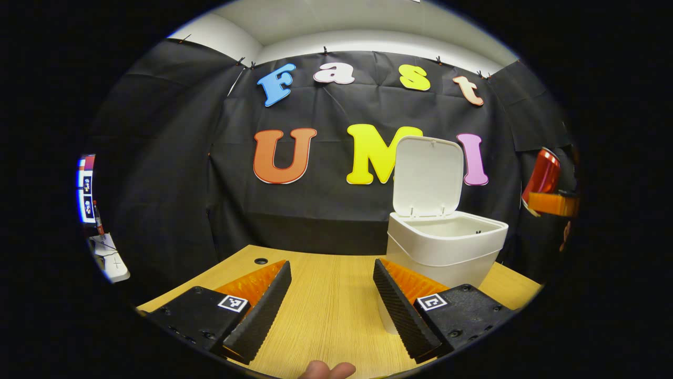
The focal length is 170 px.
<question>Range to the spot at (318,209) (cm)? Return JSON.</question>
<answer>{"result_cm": 65.7}</answer>
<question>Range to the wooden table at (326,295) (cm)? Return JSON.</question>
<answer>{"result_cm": 37.7}</answer>
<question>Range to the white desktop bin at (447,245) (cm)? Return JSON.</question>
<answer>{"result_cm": 15.9}</answer>
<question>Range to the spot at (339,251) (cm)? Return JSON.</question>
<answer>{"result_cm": 65.5}</answer>
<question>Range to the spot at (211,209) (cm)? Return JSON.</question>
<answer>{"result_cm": 62.0}</answer>
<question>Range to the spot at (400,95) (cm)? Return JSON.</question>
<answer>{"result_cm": 64.0}</answer>
